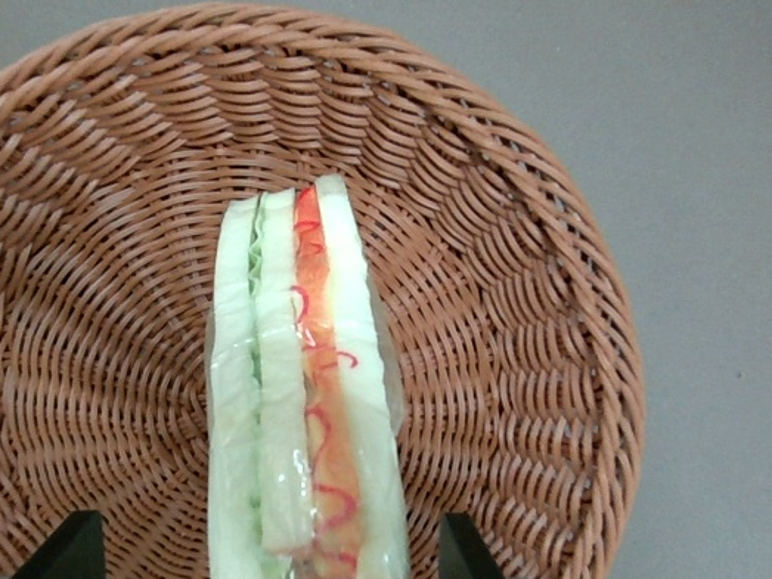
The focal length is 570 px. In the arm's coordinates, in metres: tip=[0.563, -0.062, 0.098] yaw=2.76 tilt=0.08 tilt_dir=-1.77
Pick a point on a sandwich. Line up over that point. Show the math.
Sandwich: pixel (303, 418)
Spot straight below the gripper: (275, 521)
Gap right in the picture ≈ 0.009 m
Gap up in the picture ≈ 0.033 m
Picture right, in the arm's axes = (cos(yaw), sin(yaw)) = (cos(2.76), sin(2.76)) = (-0.928, 0.372)
Picture up, in the arm's axes = (-sin(yaw), cos(yaw)) = (-0.372, -0.928)
Move = gap right × picture right + gap up × picture up = 0.009 × (-0.928, 0.372) + 0.033 × (-0.372, -0.928) = (-0.021, -0.027) m
New position = tip + move = (0.563, -0.062) + (-0.021, -0.027) = (0.542, -0.089) m
Distance to move = √((-0.021)² + (-0.027)²) = 0.034 m
Lined up before moving (within 0.02 m)? 0.034 ≥ 0.02, so no
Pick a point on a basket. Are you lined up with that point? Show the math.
Basket: pixel (3, 287)
Spot straight below the gripper: (275, 521)
Gap right in the picture ≈ -0.120 m
Gap up in the picture ≈ 0.067 m
Picture right, in the arm's axes = (cos(yaw), sin(yaw)) = (cos(2.76), sin(2.76)) = (-0.928, 0.372)
Picture up, in the arm's axes = (-sin(yaw), cos(yaw)) = (-0.372, -0.928)
Move = gap right × picture right + gap up × picture up = -0.120 × (-0.928, 0.372) + 0.067 × (-0.372, -0.928) = (0.086, -0.107) m
New position = tip + move = (0.563, -0.062) + (0.086, -0.107) = (0.649, -0.169) m
Distance to move = √(0.086² + (-0.107)²) = 0.137 m
Lined up (within 0.02 m)? 0.137 ≥ 0.02, so no
